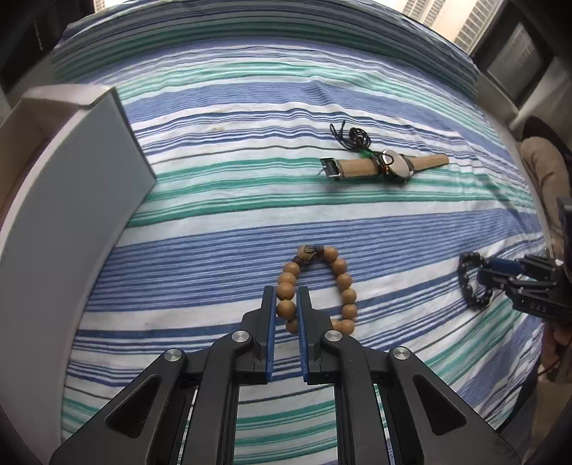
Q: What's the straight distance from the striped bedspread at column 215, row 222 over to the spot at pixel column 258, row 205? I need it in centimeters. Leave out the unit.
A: 3.6
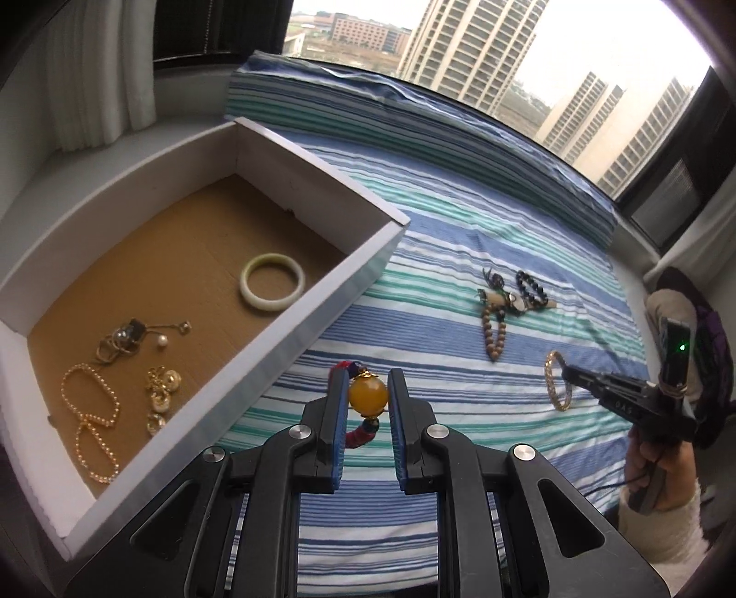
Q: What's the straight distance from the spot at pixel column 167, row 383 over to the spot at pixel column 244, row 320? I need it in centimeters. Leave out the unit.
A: 11.1
